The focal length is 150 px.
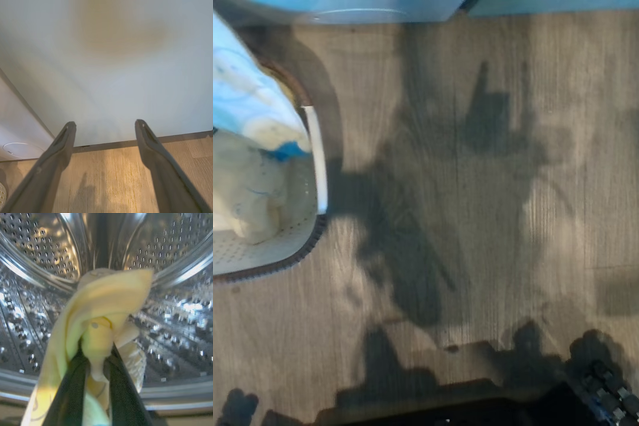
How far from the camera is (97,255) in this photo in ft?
0.972

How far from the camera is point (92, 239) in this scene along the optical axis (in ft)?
0.900

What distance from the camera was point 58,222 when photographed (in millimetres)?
257

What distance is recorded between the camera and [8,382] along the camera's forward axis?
131mm
